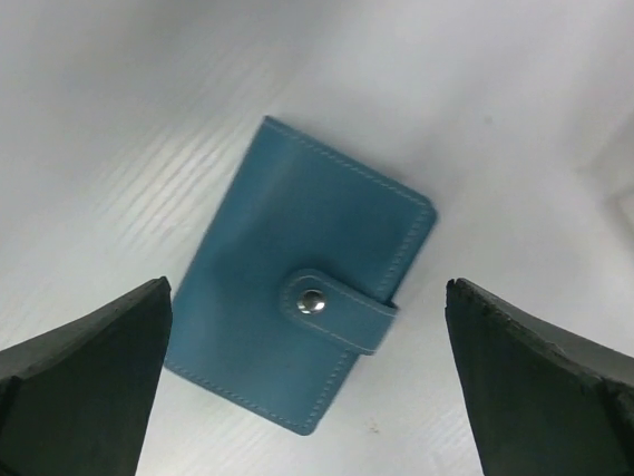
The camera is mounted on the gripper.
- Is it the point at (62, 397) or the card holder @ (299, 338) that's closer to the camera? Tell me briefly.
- Closer: the point at (62, 397)
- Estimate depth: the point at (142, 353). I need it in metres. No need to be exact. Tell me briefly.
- Somewhere near 0.12 meters.
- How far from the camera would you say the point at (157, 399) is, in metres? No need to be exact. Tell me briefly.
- Close to 0.21 meters.
